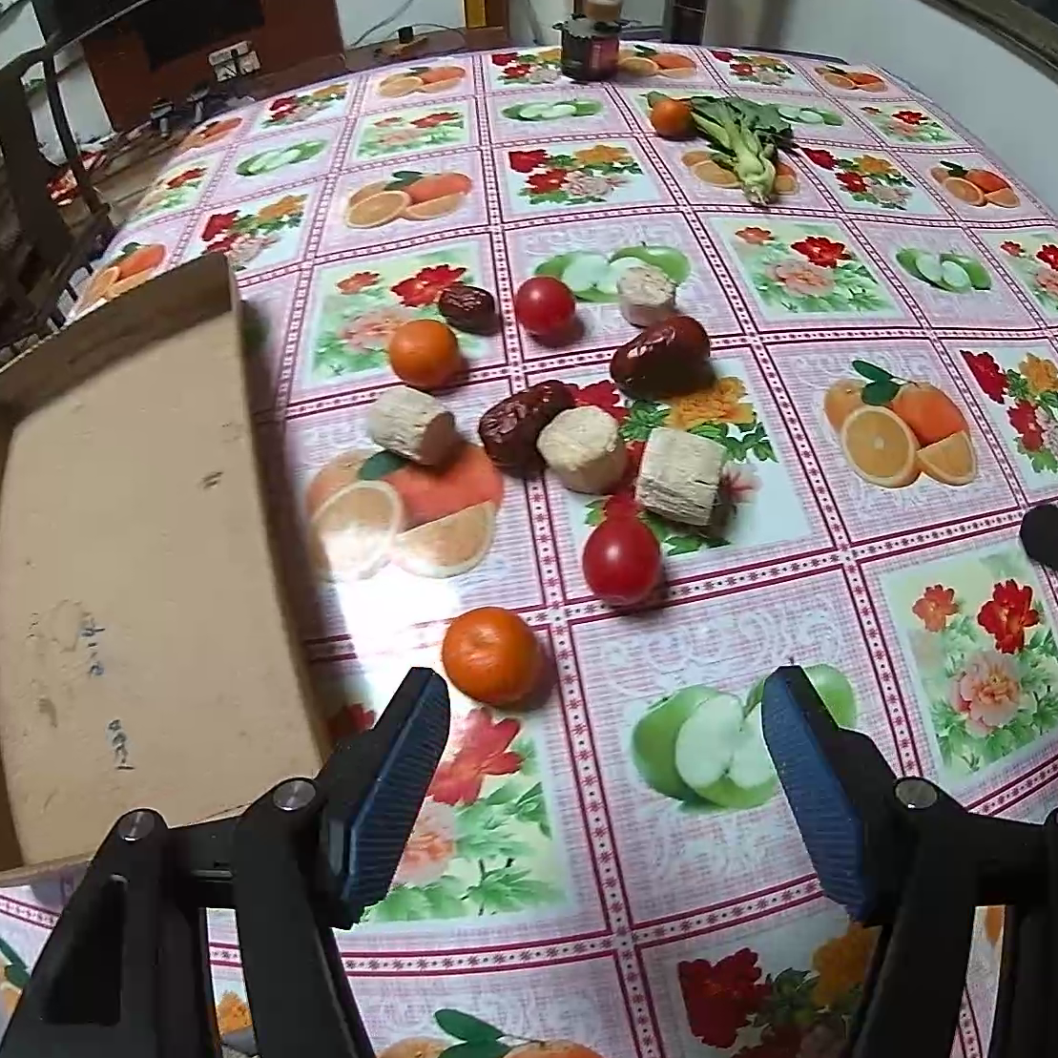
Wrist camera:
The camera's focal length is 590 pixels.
**Which horizontal direction in the frame leads the small orange @ 492,658 to the cardboard tray @ 121,654?
A. right
B. left**
B.

**To get the red tomato @ 620,559 over to the cardboard tray @ 121,654, would it have to go right or left in the image?
A. right
B. left**
B.

**which direction does the fruit-print cloth @ 625,903 need to be dragged to reach the cardboard tray @ 121,654, right or left?
A. right
B. left**
B.

**Which direction on screen, down or up, brings the red tomato @ 620,559 to the fruit-print cloth @ 625,903?
A. up
B. down**
B.

